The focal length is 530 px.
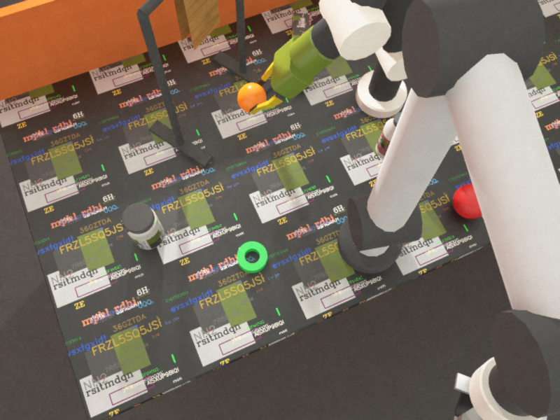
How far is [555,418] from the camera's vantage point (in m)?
1.825

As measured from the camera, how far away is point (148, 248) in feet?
3.582

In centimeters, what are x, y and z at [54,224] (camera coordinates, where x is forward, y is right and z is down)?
(112.0, -47.7, 3.0)

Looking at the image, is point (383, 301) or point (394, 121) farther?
point (383, 301)

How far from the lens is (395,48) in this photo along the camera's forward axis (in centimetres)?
103.1

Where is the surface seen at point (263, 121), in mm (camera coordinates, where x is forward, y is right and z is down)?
(1227, -38, -206)

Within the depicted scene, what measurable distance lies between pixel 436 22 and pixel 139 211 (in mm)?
682

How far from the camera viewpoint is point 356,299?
42.73 inches

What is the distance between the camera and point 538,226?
503mm

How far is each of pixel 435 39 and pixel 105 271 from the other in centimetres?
82.0

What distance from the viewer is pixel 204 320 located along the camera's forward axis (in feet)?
3.475

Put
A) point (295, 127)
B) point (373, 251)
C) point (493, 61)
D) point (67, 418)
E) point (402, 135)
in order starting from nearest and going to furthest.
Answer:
point (493, 61), point (402, 135), point (373, 251), point (295, 127), point (67, 418)

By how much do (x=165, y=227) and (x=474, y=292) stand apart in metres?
1.317

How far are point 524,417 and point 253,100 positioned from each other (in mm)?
718

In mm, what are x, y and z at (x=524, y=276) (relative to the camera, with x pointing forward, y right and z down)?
(510, 236, 65)

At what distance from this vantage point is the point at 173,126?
1104 millimetres

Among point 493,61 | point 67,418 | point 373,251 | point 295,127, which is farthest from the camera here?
point 67,418

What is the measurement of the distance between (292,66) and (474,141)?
479mm

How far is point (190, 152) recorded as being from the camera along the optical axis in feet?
3.865

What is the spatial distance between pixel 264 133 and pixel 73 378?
3.864ft

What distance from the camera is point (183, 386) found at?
182.0 cm

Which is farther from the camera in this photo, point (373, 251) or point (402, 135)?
point (373, 251)

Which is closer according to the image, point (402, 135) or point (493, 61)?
point (493, 61)
